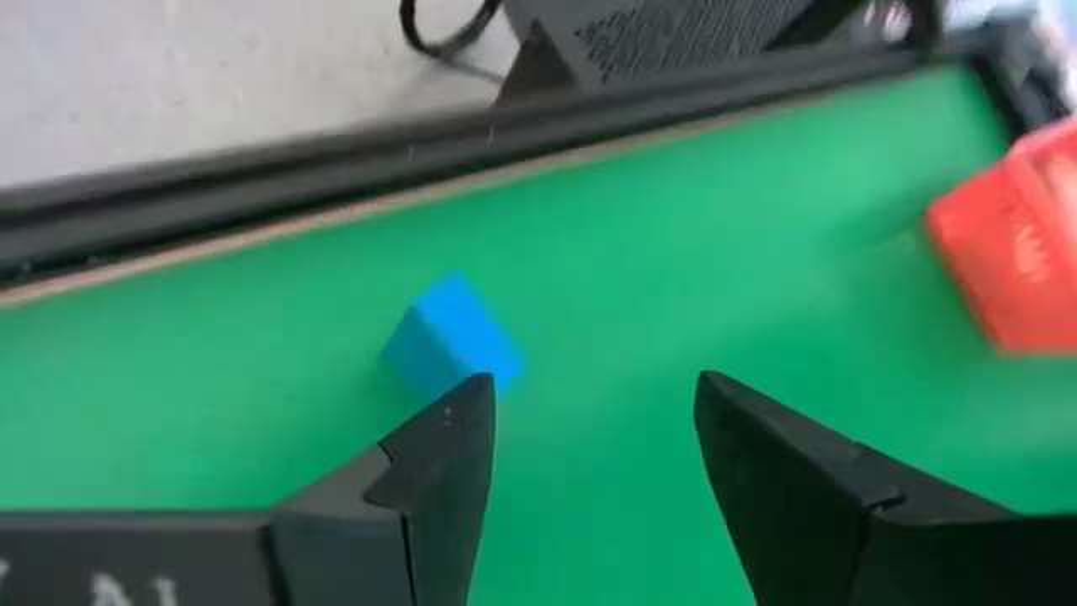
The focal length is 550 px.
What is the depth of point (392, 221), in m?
0.190
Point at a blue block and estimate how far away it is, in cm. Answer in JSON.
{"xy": [446, 345], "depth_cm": 13.7}
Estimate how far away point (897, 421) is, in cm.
24.9
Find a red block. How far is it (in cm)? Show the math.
Pixel: (1003, 221)
Edges: (1002, 160), (1002, 350)
Size in the image = 350 - 160 = 190 px
Physical size ~ 10.2 cm
Distance from the camera = focal length * physical size / size in the image = 550 * 10.2 / 190 = 29.5 cm
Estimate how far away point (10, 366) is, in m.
0.140
